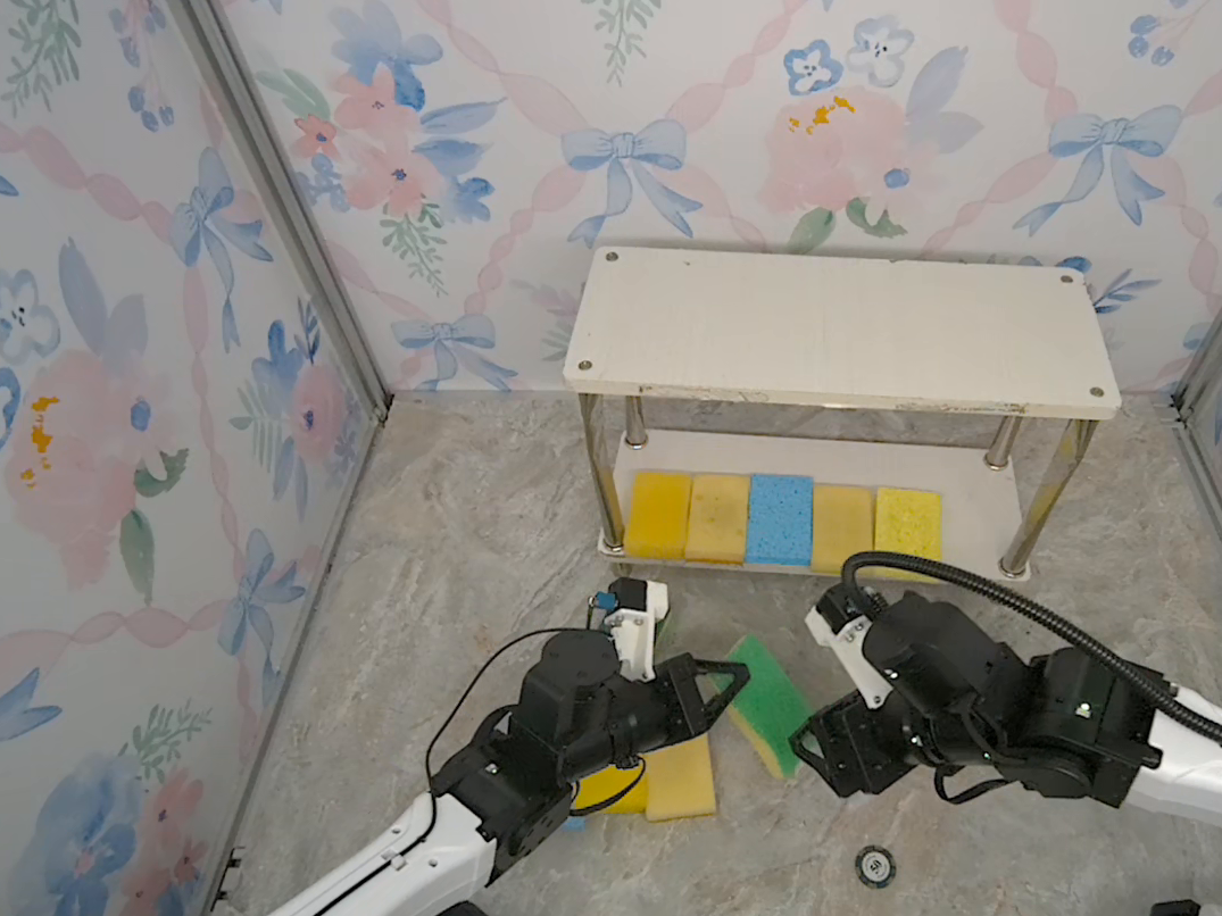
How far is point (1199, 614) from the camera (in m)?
1.013
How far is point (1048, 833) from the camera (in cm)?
85.5
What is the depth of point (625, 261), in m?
0.870
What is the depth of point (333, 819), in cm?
85.8
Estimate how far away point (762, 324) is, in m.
0.807
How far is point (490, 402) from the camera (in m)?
1.223
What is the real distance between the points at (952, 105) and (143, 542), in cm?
92.7
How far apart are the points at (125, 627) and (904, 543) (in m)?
0.768
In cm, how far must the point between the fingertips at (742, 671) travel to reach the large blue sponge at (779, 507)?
27.4
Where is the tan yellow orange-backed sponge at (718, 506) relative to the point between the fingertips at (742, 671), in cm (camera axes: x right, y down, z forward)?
-2.6, -14.6, 22.0
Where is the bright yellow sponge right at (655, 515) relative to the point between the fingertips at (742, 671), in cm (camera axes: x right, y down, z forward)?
-9.9, -13.6, 19.9
